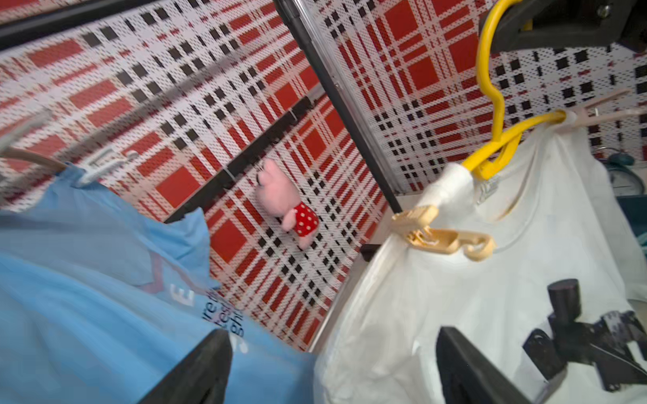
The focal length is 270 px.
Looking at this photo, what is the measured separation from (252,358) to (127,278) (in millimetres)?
141

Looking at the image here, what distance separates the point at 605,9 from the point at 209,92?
62.2 cm

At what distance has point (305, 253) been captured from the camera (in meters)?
0.768

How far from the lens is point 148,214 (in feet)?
1.657

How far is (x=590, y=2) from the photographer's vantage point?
156 mm

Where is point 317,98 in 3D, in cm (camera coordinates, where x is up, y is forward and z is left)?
(29.9, 81.2, 1.5)

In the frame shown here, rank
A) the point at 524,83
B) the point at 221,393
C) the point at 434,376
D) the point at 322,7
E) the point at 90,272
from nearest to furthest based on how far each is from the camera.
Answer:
the point at 221,393
the point at 434,376
the point at 90,272
the point at 524,83
the point at 322,7

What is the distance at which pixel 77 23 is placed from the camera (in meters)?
0.267

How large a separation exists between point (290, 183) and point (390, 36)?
0.463 metres

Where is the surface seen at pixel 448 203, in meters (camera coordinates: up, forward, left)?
(-0.001, 0.168, -0.080)

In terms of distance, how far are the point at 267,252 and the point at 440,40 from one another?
25.89 inches

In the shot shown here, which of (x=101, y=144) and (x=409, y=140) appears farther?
(x=409, y=140)

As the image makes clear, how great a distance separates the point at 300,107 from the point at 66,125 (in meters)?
0.468

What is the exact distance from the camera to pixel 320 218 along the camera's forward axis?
2.654ft

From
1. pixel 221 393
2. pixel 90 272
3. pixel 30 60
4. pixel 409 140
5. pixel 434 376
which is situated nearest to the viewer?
pixel 221 393

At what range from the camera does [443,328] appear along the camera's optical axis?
0.092m

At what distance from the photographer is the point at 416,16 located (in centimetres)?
63.4

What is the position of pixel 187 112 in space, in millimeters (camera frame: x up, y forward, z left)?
(176, 559, 282)

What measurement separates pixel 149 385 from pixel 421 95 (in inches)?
31.84

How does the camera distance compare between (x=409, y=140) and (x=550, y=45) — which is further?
(x=409, y=140)

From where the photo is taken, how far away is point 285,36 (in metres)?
0.744

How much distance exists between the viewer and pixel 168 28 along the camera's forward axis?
543 mm

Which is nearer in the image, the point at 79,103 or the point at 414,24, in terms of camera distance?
the point at 79,103
